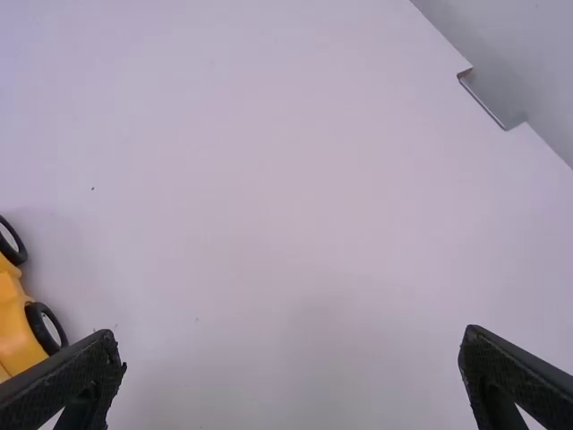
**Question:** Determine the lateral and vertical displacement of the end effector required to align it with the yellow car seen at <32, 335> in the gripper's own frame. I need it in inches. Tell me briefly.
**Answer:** It's 3.8 in left and 0.9 in down.

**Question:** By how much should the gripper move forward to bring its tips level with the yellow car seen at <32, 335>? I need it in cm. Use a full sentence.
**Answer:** The approach-axis offset between the TCP and the yellow car seen at <32, 335> is 2.7 cm.

